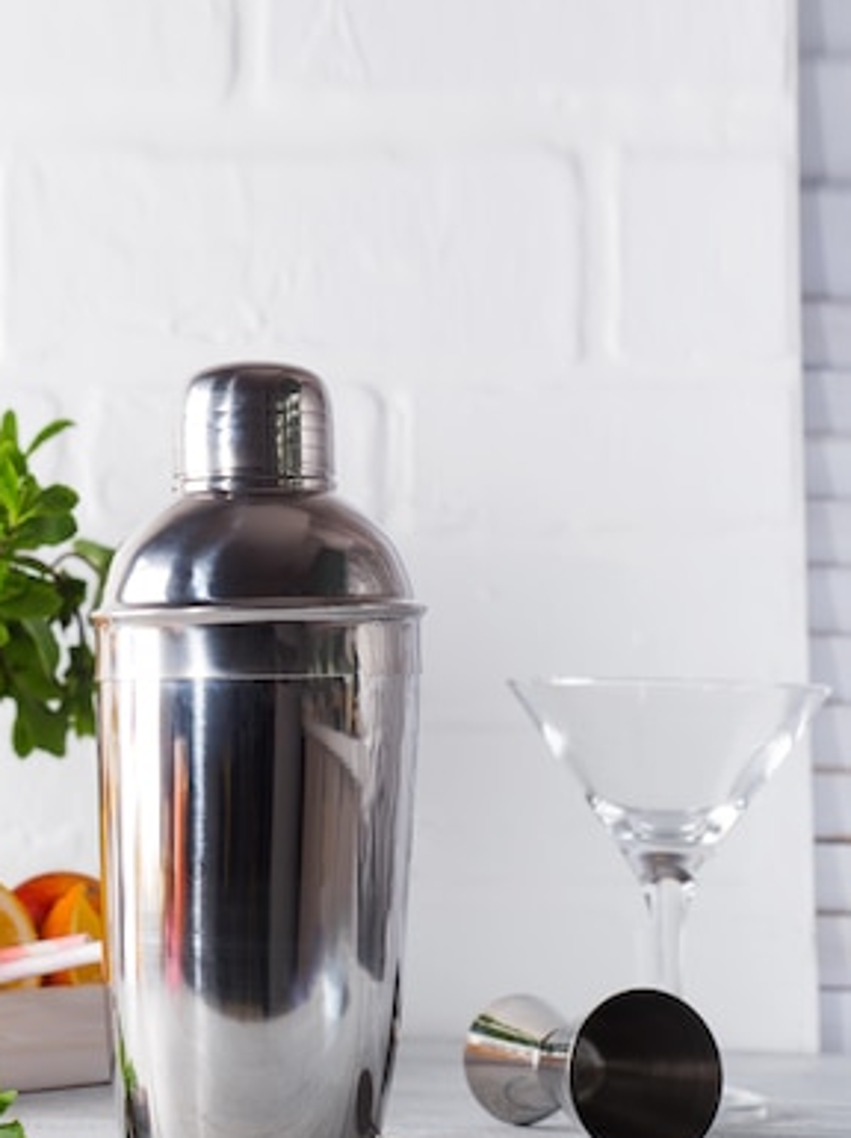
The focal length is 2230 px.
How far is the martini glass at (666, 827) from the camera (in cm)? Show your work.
Edge pixels: (513, 696), (825, 696)
Actual size ≈ 15.1 cm
Apparent size = 825 - 513 = 312 px
Distance = focal length × actual size / apparent size = 2230 × 15.1 / 312 = 107.9 cm
